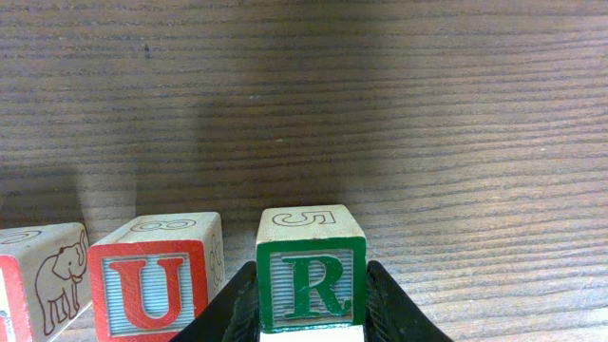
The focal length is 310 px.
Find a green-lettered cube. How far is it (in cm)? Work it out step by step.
Position in the image: (311, 237)
Edge pixels: (257, 271), (365, 265)
Size in the image = √((365 − 257)² + (271 − 265)²) = 108 px
Real size ≈ 2.8 cm
Depth = focal length × real size ÷ size in the image = 310 × 2.8 ÷ 108 = 8.0 cm
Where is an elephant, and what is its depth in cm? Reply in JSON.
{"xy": [62, 270], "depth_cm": 9.3}
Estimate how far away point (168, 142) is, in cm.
10.7
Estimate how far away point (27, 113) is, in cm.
10.1
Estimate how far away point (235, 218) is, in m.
0.11
